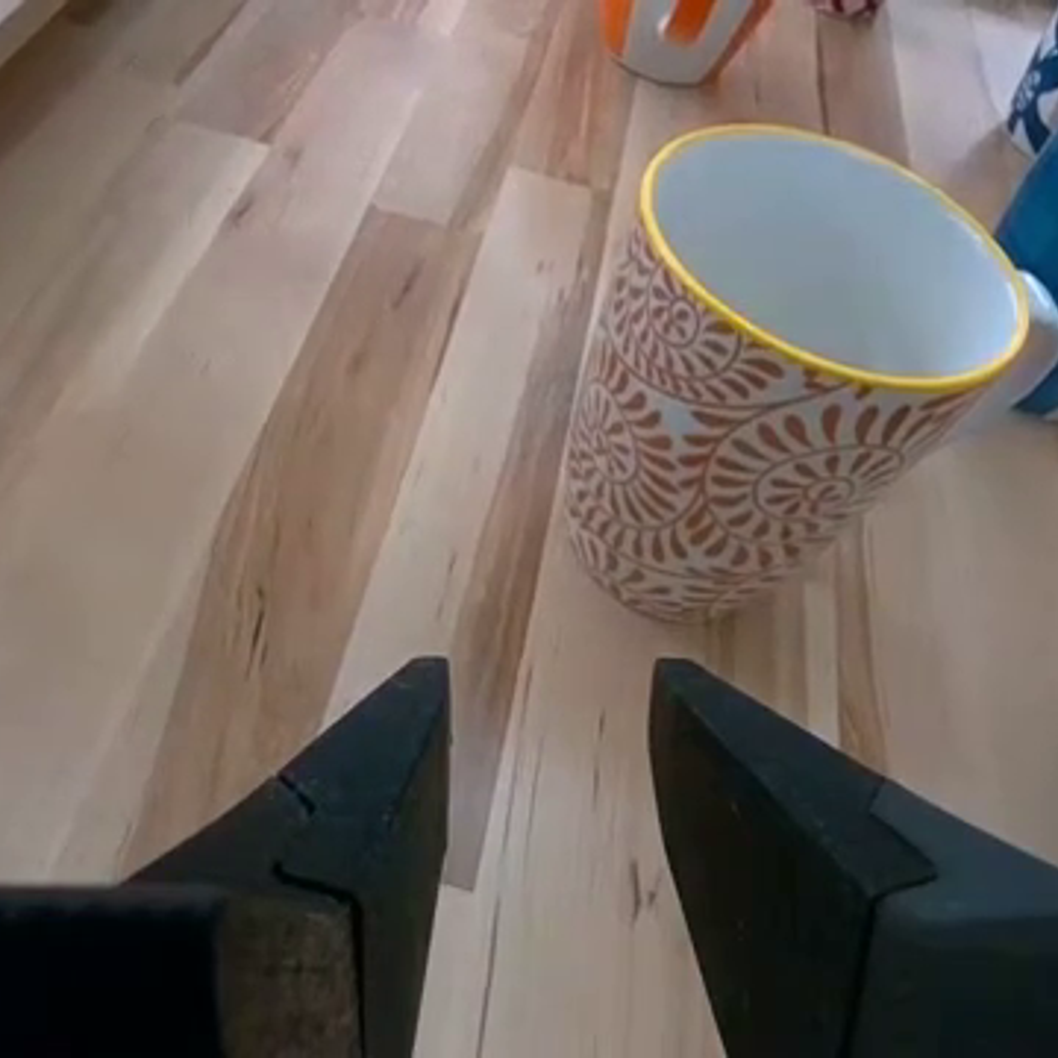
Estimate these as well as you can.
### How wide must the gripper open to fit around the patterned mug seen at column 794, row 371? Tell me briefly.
7.8 centimetres or so.

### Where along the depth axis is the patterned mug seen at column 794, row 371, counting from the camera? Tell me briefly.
17.9 centimetres or so.

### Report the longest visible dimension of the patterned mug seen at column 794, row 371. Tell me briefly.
My estimate is 11.9 centimetres.

